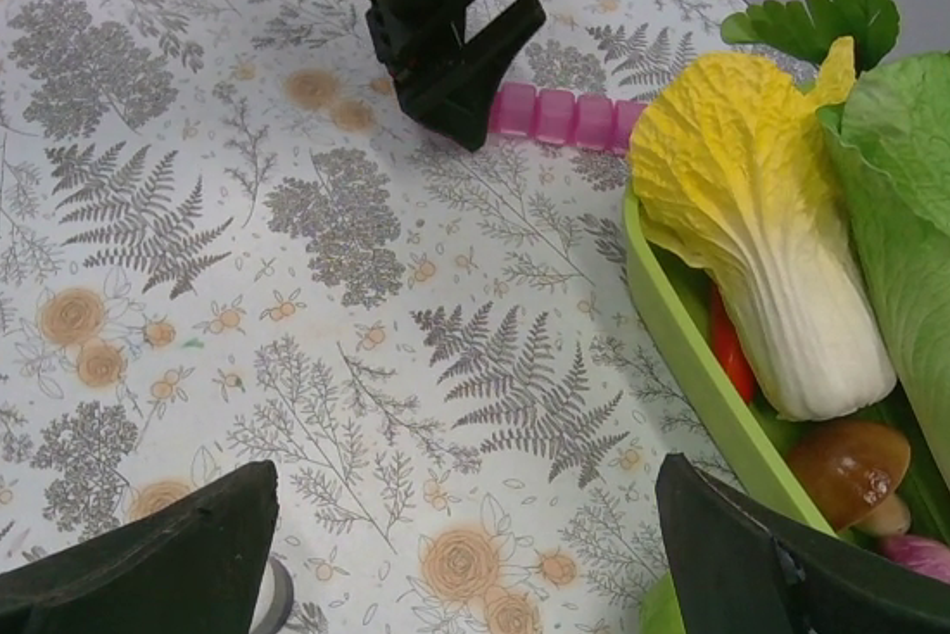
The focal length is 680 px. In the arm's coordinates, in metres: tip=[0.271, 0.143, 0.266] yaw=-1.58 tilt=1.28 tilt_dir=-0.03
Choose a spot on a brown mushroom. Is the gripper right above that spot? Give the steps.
Brown mushroom: pixel (850, 463)
Going straight down, the gripper lands at: (435, 602)
Offset right in the picture ≈ 0.213 m
Offset up in the picture ≈ 0.064 m
Picture right, in the arm's axes = (cos(yaw), sin(yaw)) = (cos(-1.58), sin(-1.58)) = (-0.009, -1.000)
Picture up, in the arm's axes = (-sin(yaw), cos(yaw)) = (1.000, -0.009)
Move = offset right × picture right + offset up × picture up = 0.213 × (-0.009, -1.000) + 0.064 × (1.000, -0.009) = (0.062, -0.214) m
New position = tip + move = (0.271, 0.143) + (0.062, -0.214) = (0.333, -0.071) m
Distance to move = √(0.062² + (-0.214)²) = 0.223 m
Lined up (within 0.02 m)? 0.223 ≥ 0.02, so no
